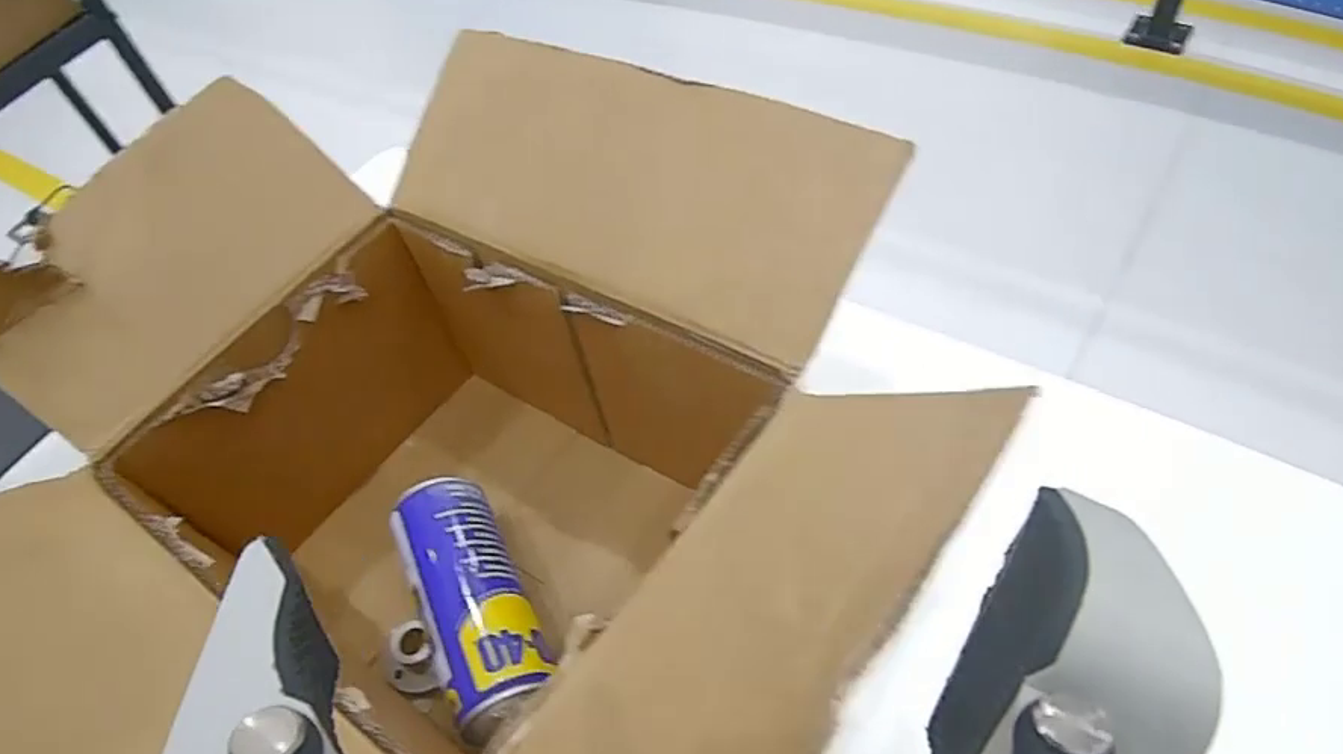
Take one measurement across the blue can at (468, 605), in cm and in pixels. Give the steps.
True span ≈ 5.7 cm
Edges: (425, 623), (520, 584)
Apparent span = √((520 − 425)² + (623 − 584)²) = 103 px
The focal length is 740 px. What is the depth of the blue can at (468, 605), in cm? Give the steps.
Depth = focal length × true span ÷ apparent span = 740 × 5.7 ÷ 103 = 41.0 cm
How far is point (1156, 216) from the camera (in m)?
1.44
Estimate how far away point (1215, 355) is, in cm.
124.2
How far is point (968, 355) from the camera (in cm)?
54.8
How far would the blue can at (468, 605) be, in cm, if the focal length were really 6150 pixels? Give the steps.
Depth = focal length × true span ÷ apparent span = 6150 × 5.7 ÷ 103 = 340.3 cm
